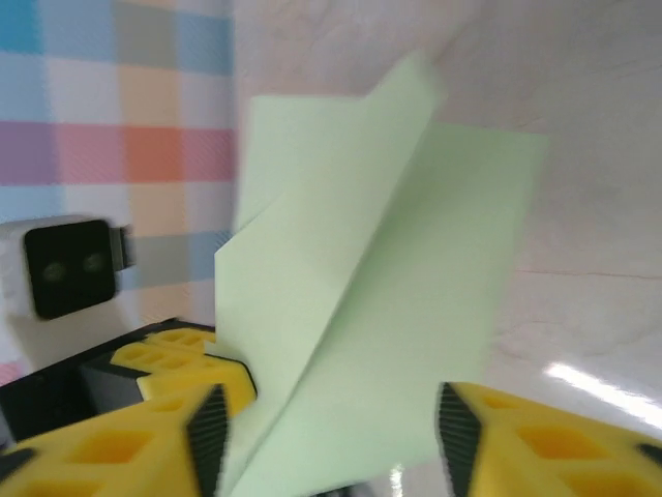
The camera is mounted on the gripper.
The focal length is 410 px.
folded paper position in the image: [362, 291]
